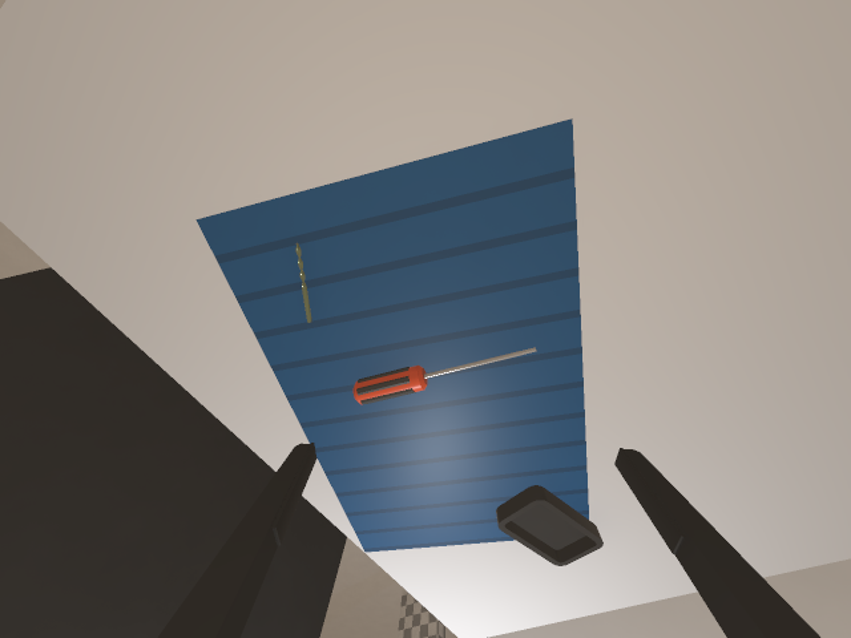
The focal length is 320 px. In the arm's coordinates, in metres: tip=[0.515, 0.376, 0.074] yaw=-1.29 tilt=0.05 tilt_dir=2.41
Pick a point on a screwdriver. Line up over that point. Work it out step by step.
Screwdriver: at (410, 380)
Going straight down, the gripper lands at: (453, 284)
Gap right in the image ≈ -0.030 m
Gap up in the image ≈ -0.071 m
Image right, in the arm's axes = (cos(yaw), sin(yaw)) = (cos(-1.29), sin(-1.29)) = (0.277, -0.961)
Image up, in the arm's axes = (-sin(yaw), cos(yaw)) = (0.961, 0.277)
Move = gap right × image right + gap up × image up = -0.030 × (0.277, -0.961) + (-0.071) × (0.961, 0.277) = (-0.077, 0.009) m
Target = tip + move = (0.515, 0.376) + (-0.077, 0.009) = (0.438, 0.385) m
Distance to move = √((-0.077)² + 0.009²) = 0.078 m
Lined up already (within 0.02 m)? 0.078 ≥ 0.02, so no
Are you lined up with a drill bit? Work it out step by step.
Drill bit: at (303, 285)
Going straight down, the gripper lands at: (453, 284)
Gap right in the image ≈ -0.108 m
Gap up in the image ≈ -0.002 m
Image right, in the arm's axes = (cos(yaw), sin(yaw)) = (cos(-1.29), sin(-1.29)) = (0.277, -0.961)
Image up, in the arm's axes = (-sin(yaw), cos(yaw)) = (0.961, 0.277)
Move = gap right × image right + gap up × image up = -0.108 × (0.277, -0.961) + (-0.002) × (0.961, 0.277) = (-0.032, 0.103) m
Target = tip + move = (0.515, 0.376) + (-0.032, 0.103) = (0.483, 0.479) m
Distance to move = √((-0.032)² + 0.103²) = 0.108 m
Lined up (within 0.02 m)? 0.108 ≥ 0.02, so no
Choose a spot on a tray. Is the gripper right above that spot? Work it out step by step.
Tray: at (548, 527)
Going straight down, the gripper lands at: (453, 284)
Gap right in the image ≈ 0.107 m
Gap up in the image ≈ -0.255 m
Image right, in the arm's axes = (cos(yaw), sin(yaw)) = (cos(-1.29), sin(-1.29)) = (0.277, -0.961)
Image up, in the arm's axes = (-sin(yaw), cos(yaw)) = (0.961, 0.277)
Move = gap right × image right + gap up × image up = 0.107 × (0.277, -0.961) + (-0.255) × (0.961, 0.277) = (-0.215, -0.173) m
Target = tip + move = (0.515, 0.376) + (-0.215, -0.173) = (0.300, 0.203) m
Distance to move = √((-0.215)² + (-0.173)²) = 0.276 m
Lined up (within 0.02 m)? 0.276 ≥ 0.02, so no
